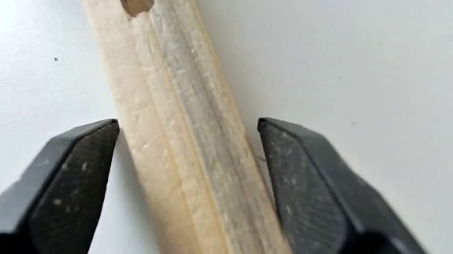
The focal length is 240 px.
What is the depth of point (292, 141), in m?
0.07
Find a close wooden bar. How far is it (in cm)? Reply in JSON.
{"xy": [219, 234], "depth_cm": 7.9}
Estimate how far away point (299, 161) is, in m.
0.07
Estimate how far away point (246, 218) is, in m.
0.08
